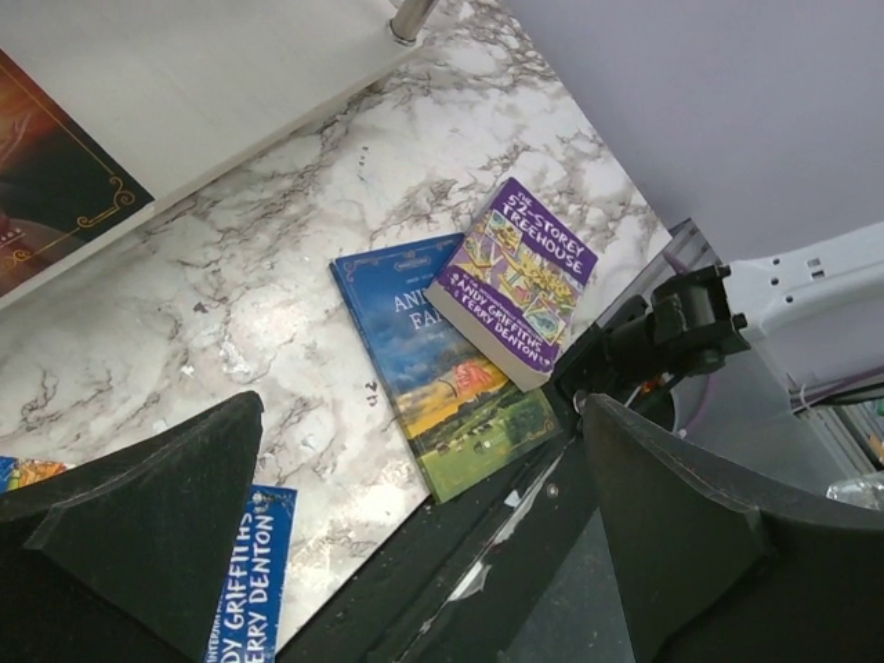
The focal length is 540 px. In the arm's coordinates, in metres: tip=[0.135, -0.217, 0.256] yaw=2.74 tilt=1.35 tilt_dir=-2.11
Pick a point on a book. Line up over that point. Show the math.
Book: pixel (467, 421)
Where the gripper would land: (234, 511)
Error right in the picture: about 0.171 m
Error up in the picture: about 0.083 m
Picture right, in the arm's axes = (cos(yaw), sin(yaw)) = (cos(2.74), sin(2.74)) = (-0.920, 0.391)
Picture up, in the arm's axes = (-sin(yaw), cos(yaw)) = (-0.391, -0.920)
Move = error right * picture right + error up * picture up = 0.171 * (-0.920, 0.391) + 0.083 * (-0.391, -0.920) = (-0.190, -0.009) m
Goal = tip + move = (0.135, -0.217) + (-0.190, -0.009) = (-0.055, -0.226) m
Length of the move = sqrt((-0.190)^2 + (-0.009)^2) = 0.190 m
Lined up before the move (within 0.02 m)? 0.190 >= 0.02, so no
